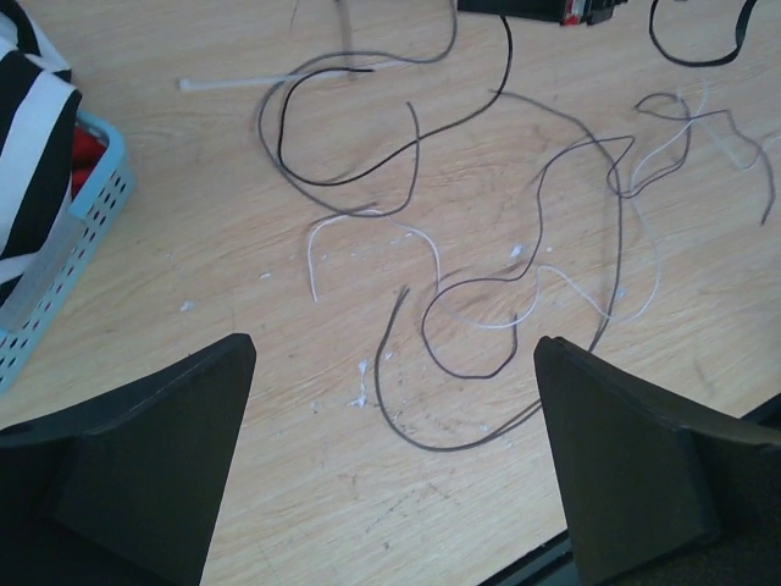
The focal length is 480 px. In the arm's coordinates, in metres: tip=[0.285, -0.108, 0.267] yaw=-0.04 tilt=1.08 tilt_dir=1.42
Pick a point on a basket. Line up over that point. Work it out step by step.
Basket: at (42, 289)
Going straight down, the gripper lands at: (320, 374)
Error right in the picture ≈ -0.181 m
Error up in the picture ≈ 0.050 m
Picture right, in the arm's axes = (cos(yaw), sin(yaw)) = (cos(-0.04), sin(-0.04)) = (0.999, -0.040)
Picture up, in the arm's axes = (-sin(yaw), cos(yaw)) = (0.040, 0.999)
Move = error right × picture right + error up × picture up = -0.181 × (0.999, -0.040) + 0.050 × (0.040, 0.999) = (-0.179, 0.057) m
New position = tip + move = (0.285, -0.108) + (-0.179, 0.057) = (0.106, -0.051) m
Distance to move = √((-0.179)² + 0.057²) = 0.188 m
Already lined up (within 0.02 m)? 0.188 ≥ 0.02, so no
